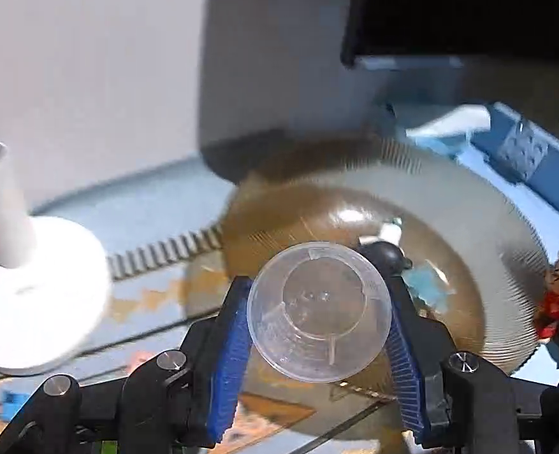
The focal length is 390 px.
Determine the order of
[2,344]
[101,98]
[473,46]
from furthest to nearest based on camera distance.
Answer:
[473,46] → [101,98] → [2,344]

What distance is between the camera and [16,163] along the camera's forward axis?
0.30m

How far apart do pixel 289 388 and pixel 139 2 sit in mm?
325

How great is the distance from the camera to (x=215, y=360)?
0.274 ft

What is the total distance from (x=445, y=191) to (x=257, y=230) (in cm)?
20.1

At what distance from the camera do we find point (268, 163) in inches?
13.03

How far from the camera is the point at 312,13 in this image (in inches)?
14.14

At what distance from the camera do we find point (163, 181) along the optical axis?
39.9cm

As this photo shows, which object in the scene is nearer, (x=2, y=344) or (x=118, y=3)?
(x=2, y=344)

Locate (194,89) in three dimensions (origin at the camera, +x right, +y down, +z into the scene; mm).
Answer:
(-85, -131, 357)

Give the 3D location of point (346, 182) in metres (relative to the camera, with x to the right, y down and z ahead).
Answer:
(0.067, -0.044, 0.387)

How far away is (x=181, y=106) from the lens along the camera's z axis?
1.192 ft

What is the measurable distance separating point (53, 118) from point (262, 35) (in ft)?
0.71

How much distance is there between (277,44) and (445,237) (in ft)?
0.88

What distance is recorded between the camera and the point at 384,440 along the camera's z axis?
0.24 metres

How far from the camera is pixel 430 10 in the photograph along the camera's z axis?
293mm

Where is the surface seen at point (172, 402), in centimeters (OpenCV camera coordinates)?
(-2.2, 3.6, 7.2)

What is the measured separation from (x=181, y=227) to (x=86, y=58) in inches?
7.03

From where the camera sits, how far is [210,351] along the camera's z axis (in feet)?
0.28

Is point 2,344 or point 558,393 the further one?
point 2,344

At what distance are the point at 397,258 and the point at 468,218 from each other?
106 millimetres

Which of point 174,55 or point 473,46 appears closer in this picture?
point 174,55

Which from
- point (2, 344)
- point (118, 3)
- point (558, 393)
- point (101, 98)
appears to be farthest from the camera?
point (101, 98)
